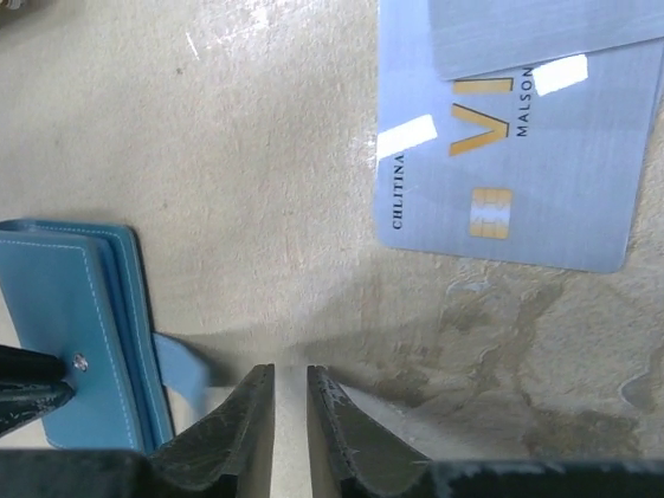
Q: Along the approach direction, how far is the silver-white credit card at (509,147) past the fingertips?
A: 1.3 centimeters
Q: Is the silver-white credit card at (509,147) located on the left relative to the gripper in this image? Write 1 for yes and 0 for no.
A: 0
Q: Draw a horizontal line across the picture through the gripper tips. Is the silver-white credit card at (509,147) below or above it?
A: above
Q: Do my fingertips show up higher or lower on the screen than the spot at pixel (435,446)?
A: higher
